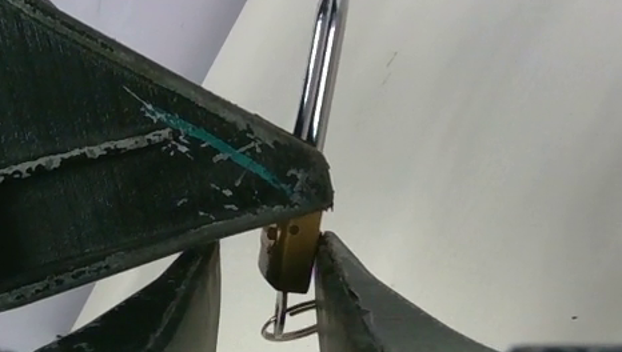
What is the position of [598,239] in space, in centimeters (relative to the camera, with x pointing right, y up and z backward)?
(12.4, -2.7, -25.7)

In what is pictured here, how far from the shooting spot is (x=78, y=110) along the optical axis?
0.110 m

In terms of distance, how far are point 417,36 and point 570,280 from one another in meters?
0.214

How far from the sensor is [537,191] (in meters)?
0.289

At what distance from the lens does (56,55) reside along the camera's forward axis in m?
0.108

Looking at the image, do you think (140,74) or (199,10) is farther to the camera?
(199,10)

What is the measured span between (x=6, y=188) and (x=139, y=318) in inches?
1.73

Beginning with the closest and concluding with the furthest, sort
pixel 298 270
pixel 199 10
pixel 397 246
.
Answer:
1. pixel 298 270
2. pixel 397 246
3. pixel 199 10

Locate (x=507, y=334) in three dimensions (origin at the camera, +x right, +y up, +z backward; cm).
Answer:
(9.0, -7.3, -27.1)

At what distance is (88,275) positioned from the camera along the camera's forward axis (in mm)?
111

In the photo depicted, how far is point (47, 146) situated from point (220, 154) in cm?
3.4

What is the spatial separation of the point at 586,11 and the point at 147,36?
514mm

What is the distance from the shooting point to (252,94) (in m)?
0.580

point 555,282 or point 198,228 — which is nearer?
point 198,228

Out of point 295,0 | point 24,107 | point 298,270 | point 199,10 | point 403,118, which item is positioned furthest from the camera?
point 199,10

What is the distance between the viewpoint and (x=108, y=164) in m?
0.113

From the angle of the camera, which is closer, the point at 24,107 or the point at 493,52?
the point at 24,107

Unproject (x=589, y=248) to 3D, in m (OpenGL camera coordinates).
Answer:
(0.120, -0.032, -0.258)

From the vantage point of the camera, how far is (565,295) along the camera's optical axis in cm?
25.8

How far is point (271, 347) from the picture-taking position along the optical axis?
39.7 centimetres

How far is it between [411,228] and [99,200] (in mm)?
251

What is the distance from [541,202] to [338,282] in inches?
8.12

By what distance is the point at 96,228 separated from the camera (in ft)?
0.375
